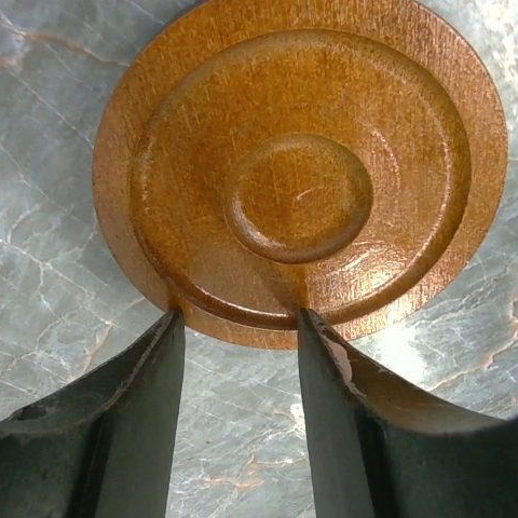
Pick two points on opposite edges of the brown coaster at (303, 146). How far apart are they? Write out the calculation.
True size: about 11.2 cm
Edge pixels: (93, 174), (504, 174)
Apparent size = 504 - 93 = 411 px
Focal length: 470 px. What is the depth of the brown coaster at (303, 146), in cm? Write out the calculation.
Depth = focal length * true size / apparent size = 470 * 11.2 / 411 = 12.8 cm
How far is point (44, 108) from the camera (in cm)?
12.1
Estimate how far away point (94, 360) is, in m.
0.177
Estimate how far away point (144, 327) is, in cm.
16.8
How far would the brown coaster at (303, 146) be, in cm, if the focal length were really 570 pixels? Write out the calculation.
Depth = focal length * true size / apparent size = 570 * 11.2 / 411 = 15.5 cm
